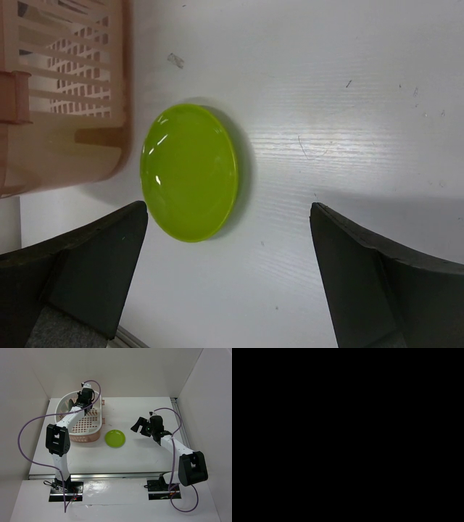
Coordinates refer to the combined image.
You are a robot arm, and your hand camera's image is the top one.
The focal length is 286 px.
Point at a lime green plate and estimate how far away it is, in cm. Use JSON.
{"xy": [190, 173], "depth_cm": 31.6}
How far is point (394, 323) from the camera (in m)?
0.07
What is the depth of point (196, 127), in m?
0.30
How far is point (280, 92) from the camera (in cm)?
25.4
